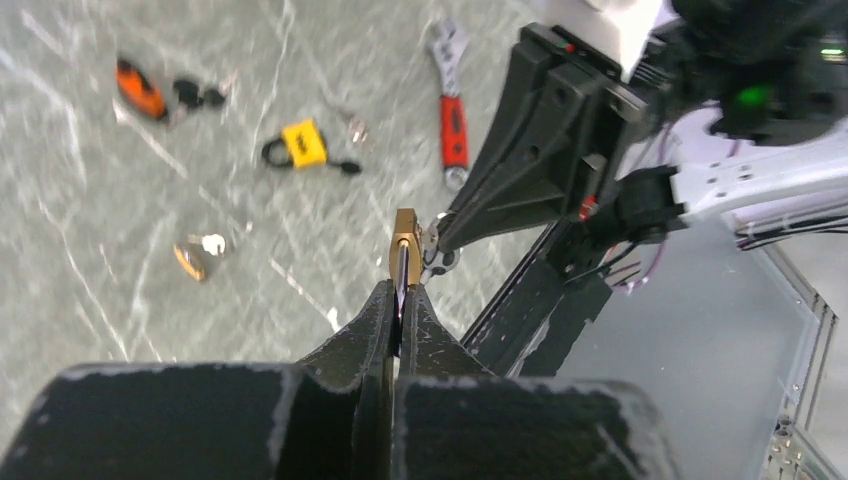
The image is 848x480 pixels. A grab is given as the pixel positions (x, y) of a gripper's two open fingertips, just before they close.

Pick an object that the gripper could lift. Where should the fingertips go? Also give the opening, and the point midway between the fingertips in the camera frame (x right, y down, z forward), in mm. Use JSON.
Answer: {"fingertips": [[284, 127], [300, 180]], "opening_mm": 64, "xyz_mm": [-143, -98, 473]}

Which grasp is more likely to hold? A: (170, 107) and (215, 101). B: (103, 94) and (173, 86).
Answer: B

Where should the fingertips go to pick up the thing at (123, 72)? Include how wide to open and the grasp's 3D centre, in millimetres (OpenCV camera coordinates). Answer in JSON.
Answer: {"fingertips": [[124, 109], [154, 81]], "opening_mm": 40, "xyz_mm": [-270, -141, 406]}

